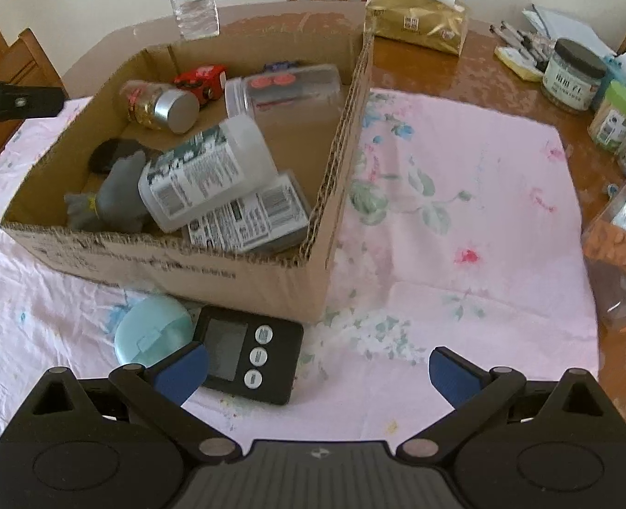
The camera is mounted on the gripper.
Between the grey toy at (x=114, y=195) and the gold tissue pack at (x=416, y=20), the one that lies farther from the camera is the gold tissue pack.
Measured in 3D, the distance from the cardboard box at (x=220, y=264) to the gold tissue pack at (x=416, y=20) is 394 mm.
When the cardboard box at (x=220, y=264) and the light-blue round case at (x=153, y=328) are compared by camera distance, the farther is the light-blue round case.
Measured from the camera, the farther of the green label at (x=201, y=172) and point (x=384, y=66) is point (x=384, y=66).
The actual distance between point (x=318, y=239) and point (x=362, y=285) is close to 74 mm.
From the lens, the black digital timer at (x=249, y=356) is about 196 mm away.
In the depth comparison of point (x=222, y=401) and point (x=362, y=285), the closer one is point (x=222, y=401).
In camera coordinates, point (x=409, y=230) has a depth of 238 mm.
